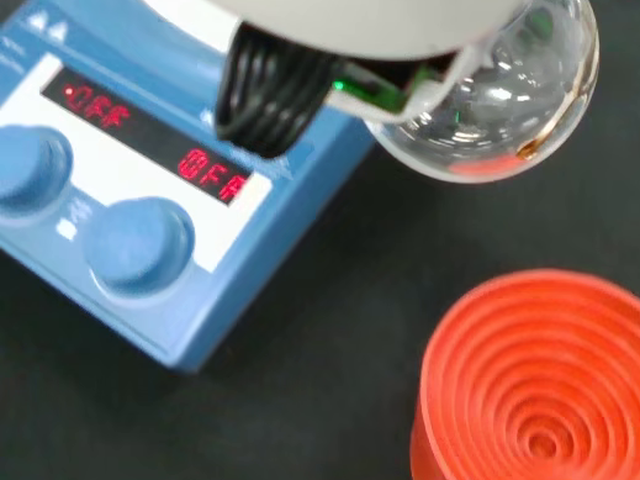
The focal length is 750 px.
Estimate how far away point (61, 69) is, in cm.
31.5
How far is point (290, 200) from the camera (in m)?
0.282
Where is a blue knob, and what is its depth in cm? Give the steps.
Pixel: (138, 246)
Edges: (133, 199), (145, 294)
Size in the image = sqrt((145 - 133)^2 + (294 - 199)^2) = 96 px
Real size: about 3.4 cm
Depth = focal length * real size / size in the image = 750 * 3.4 / 96 = 26.6 cm
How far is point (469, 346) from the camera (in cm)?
26.2
